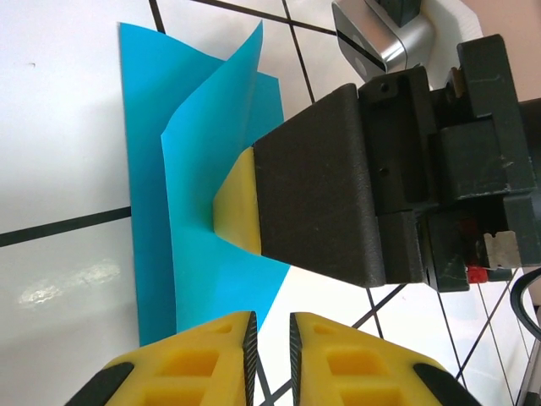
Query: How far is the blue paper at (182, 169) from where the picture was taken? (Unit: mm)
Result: 143mm
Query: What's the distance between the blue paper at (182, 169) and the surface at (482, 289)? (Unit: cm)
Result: 36.9cm
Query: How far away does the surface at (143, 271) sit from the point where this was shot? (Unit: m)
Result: 0.127m
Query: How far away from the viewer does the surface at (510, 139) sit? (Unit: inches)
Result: 3.2in
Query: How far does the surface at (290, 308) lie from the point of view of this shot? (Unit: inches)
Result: 6.8in
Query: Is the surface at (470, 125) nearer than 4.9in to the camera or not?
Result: yep
